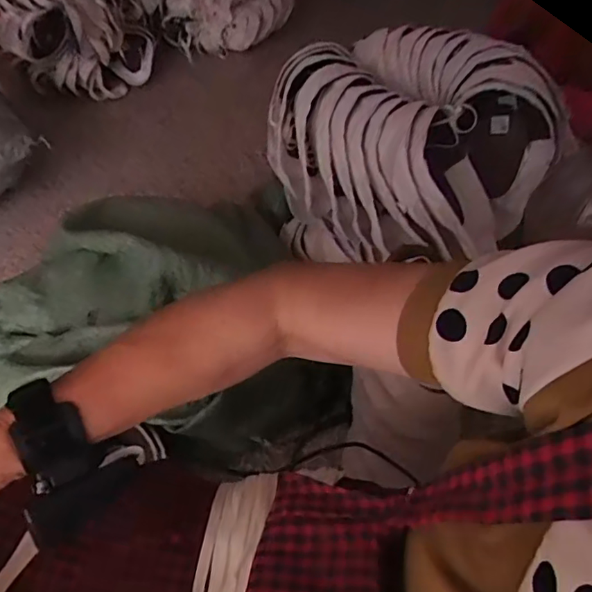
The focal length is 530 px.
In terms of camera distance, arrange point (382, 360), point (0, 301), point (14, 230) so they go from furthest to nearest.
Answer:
point (14, 230)
point (0, 301)
point (382, 360)

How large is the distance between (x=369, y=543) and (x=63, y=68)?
1.586 m

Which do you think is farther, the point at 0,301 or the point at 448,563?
the point at 0,301

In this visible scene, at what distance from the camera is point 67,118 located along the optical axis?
1.545 meters

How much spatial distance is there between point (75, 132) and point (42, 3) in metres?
0.331

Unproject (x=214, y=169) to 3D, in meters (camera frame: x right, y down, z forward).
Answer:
(-0.199, -0.309, 1.306)

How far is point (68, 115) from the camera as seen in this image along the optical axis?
5.060ft

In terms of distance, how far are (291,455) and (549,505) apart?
65.3 centimetres

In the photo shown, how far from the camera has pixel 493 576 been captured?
0.763 ft

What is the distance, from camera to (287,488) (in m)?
0.368

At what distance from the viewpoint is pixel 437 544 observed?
263 mm

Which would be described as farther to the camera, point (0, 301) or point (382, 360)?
point (0, 301)

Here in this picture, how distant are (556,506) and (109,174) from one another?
1377 millimetres

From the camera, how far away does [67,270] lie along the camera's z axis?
95.3cm

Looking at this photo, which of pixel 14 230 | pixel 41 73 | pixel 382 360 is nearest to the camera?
pixel 382 360

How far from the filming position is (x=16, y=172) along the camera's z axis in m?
1.267

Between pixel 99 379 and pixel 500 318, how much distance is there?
225 mm

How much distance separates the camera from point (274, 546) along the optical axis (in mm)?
334

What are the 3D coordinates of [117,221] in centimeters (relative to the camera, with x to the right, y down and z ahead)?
(-31.0, -12.9, 92.9)

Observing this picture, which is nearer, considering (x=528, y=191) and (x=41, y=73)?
(x=528, y=191)

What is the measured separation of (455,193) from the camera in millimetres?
839

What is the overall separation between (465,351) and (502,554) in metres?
0.092

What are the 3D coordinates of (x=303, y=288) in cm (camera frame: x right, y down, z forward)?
(0.5, -0.5, 34.0)
